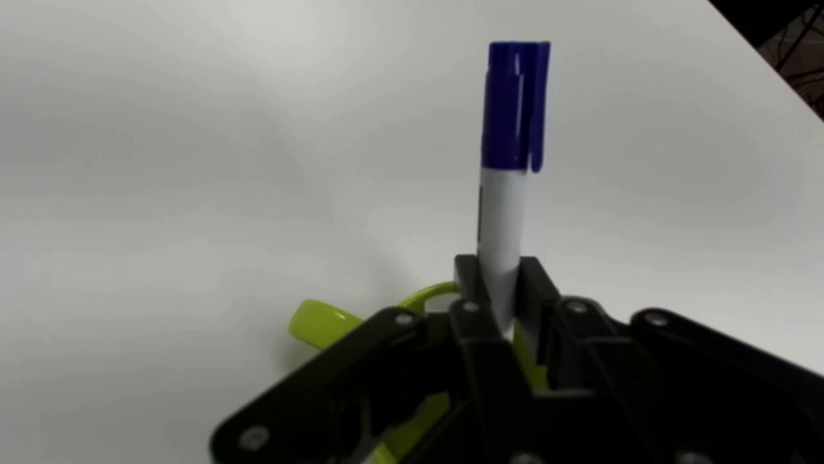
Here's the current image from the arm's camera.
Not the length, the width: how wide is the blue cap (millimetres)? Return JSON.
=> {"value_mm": 18}
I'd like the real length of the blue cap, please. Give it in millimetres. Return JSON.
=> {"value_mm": 36}
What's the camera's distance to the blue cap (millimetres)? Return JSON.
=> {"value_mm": 135}
